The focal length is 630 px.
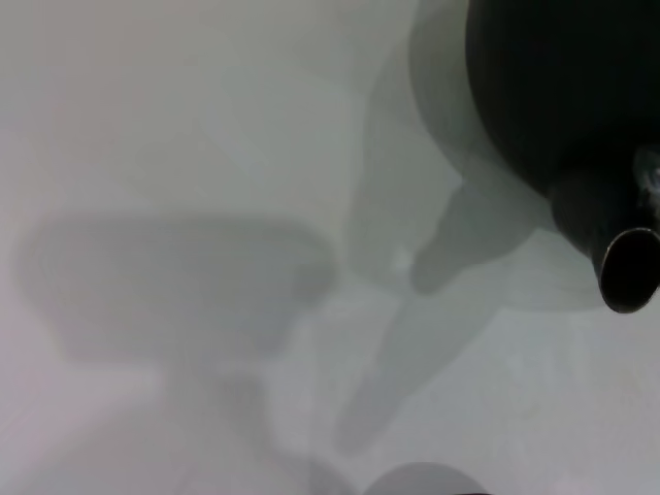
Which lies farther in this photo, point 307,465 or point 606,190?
point 307,465

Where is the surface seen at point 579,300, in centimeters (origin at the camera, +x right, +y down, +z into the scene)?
(8.8, 1.7, 21.7)

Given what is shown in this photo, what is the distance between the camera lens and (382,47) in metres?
0.239

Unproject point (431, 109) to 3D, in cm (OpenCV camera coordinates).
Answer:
(4.0, -5.2, 23.4)

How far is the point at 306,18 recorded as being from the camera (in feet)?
0.790

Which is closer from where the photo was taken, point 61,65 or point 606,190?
point 606,190

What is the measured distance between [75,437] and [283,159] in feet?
0.372

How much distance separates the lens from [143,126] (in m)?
0.225

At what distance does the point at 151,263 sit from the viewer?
8.32 inches

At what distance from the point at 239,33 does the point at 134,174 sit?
0.221 ft

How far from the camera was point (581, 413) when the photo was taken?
20.7 cm

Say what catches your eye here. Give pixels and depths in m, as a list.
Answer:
- teapot (558,83): 0.169 m

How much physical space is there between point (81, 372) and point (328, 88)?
0.428 ft

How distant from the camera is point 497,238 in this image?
222 mm

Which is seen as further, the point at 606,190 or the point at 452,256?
the point at 452,256

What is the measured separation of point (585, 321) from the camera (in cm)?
21.6

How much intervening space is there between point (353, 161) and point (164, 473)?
121mm

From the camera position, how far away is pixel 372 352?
208 mm
